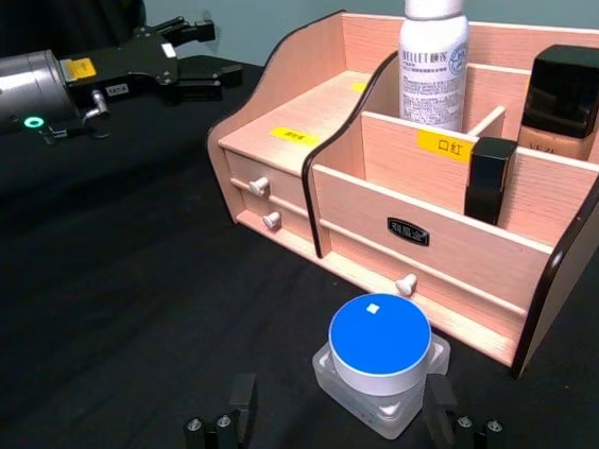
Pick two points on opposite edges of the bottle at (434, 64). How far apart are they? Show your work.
True size ≈ 4.1 cm
Opposite edges: (400, 62), (466, 66)
Size in pixels = √((466 - 400)² + (66 - 62)²) = 66 px
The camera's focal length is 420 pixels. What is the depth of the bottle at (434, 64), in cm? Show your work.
Distance = focal length × true size / size in pixels = 420 × 4.1 / 66 = 26.1 cm
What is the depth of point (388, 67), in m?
0.305
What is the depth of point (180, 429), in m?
0.255
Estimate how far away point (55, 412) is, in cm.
27.5
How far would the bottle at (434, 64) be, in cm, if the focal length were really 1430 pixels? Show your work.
Distance = focal length × true size / size in pixels = 1430 × 4.1 / 66 = 88.8 cm
